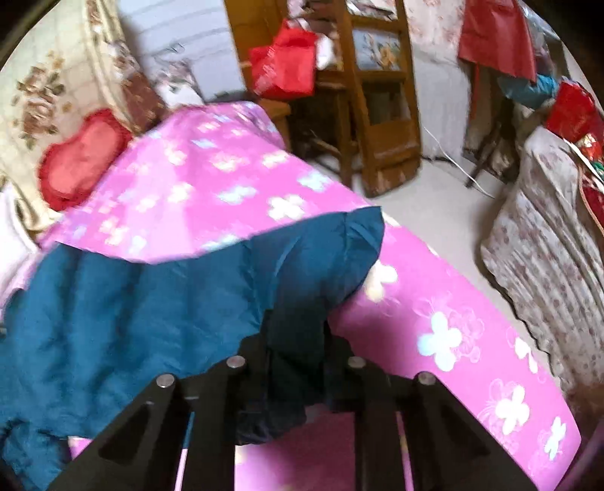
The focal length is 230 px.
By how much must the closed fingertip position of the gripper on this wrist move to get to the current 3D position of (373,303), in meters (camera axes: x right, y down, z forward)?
(0.057, -0.004, 0.027)

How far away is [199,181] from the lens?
0.309 m

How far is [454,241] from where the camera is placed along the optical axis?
72.3 cm

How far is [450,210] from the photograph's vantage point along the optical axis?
81.5 centimetres

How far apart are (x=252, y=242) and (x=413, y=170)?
99.1 cm

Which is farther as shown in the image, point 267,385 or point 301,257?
point 301,257

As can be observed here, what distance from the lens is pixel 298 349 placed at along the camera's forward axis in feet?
0.287

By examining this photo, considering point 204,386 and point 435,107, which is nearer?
point 204,386

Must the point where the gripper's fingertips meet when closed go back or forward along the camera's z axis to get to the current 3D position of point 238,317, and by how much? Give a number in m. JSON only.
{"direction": "forward", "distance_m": 0.029}

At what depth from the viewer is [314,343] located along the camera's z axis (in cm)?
8.9

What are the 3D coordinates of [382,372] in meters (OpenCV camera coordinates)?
(0.032, 0.040, 0.069)

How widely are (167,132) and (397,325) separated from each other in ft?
2.448

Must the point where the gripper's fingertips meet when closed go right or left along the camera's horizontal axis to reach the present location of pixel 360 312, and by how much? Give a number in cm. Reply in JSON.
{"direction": "right", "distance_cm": 4.7}

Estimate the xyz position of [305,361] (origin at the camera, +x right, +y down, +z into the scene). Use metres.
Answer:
(0.005, 0.040, 0.084)

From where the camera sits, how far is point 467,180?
902 mm

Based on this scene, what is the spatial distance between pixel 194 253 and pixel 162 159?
29.5cm

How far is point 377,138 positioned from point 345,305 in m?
0.775

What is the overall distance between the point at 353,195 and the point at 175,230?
0.208m

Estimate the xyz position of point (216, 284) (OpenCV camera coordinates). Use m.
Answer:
(-0.060, 0.021, 0.178)

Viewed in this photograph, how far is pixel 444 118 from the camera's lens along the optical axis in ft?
2.576

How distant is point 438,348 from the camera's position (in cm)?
12.6

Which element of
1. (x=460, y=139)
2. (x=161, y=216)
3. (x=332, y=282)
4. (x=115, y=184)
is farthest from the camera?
(x=460, y=139)

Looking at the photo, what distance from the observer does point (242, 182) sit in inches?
11.29

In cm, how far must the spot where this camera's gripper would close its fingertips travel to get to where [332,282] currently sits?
3.6

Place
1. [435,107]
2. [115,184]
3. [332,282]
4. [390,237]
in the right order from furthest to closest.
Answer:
1. [435,107]
2. [115,184]
3. [390,237]
4. [332,282]

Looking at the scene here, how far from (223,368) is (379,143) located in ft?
2.871

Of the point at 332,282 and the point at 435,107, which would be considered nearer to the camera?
the point at 332,282
